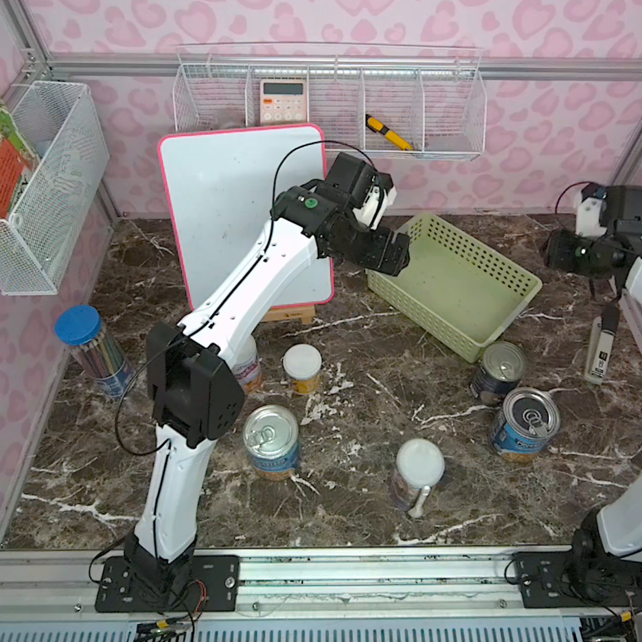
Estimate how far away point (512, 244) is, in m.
1.177
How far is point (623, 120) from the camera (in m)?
1.084
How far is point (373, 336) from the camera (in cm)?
101.9
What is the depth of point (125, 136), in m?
1.112
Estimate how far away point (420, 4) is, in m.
0.908
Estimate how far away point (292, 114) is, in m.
0.967
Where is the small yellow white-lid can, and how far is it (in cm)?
(303, 363), 90.7 cm
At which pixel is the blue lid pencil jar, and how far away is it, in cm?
(80, 328), 80.0 cm
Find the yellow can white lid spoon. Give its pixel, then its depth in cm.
(419, 462), 73.3 cm
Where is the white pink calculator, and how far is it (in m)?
(281, 101), 0.970 m
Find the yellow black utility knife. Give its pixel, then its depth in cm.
(377, 125), 100.3 cm
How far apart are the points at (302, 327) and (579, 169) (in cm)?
73.2
